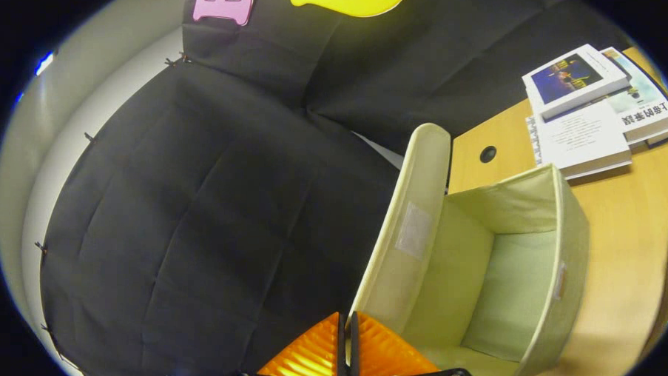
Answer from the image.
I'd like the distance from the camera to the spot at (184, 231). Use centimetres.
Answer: Approximately 70.8 centimetres.
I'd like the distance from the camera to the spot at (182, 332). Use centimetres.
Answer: Approximately 58.2 centimetres.
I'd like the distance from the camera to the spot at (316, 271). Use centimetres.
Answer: Approximately 81.8 centimetres.
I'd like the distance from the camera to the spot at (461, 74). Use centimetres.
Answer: Approximately 56.5 centimetres.
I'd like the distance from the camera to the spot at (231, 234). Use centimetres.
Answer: Approximately 75.9 centimetres.
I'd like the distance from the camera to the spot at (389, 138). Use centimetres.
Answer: Approximately 97.6 centimetres.
